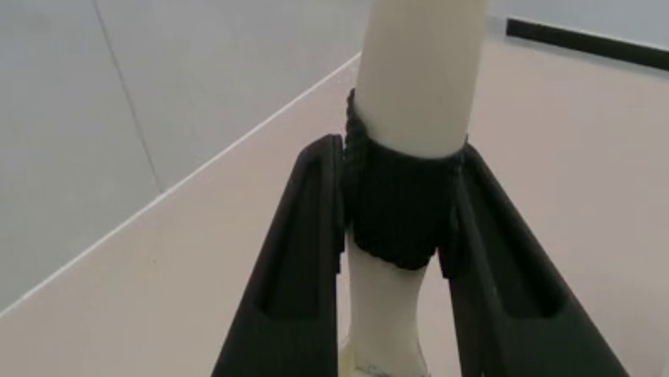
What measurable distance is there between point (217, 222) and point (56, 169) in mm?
192

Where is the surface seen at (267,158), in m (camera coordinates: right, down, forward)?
(-0.091, -0.042, 0.764)

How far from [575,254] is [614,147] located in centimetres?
23.4

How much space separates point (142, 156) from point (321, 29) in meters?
0.337

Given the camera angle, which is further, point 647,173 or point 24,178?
point 647,173

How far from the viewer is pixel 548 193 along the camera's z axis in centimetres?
71.6

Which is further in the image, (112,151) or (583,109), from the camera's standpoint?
(583,109)

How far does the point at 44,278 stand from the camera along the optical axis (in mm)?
597

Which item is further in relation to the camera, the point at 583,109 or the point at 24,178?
the point at 583,109

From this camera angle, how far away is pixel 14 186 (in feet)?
1.707

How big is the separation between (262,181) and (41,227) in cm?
26.6

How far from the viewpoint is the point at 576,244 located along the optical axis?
655mm

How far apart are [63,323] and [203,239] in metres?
0.170

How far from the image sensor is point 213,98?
0.697 m

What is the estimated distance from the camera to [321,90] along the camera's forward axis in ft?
2.845

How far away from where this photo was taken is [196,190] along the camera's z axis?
2.344ft

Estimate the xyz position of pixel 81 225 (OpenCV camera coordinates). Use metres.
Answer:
(-0.274, 0.040, 0.608)

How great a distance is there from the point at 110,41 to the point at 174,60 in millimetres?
85

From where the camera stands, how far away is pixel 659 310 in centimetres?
57.3

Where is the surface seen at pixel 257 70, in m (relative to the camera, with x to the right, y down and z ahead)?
(-0.102, -0.158, 0.744)

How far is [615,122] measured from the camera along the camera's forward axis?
830 millimetres
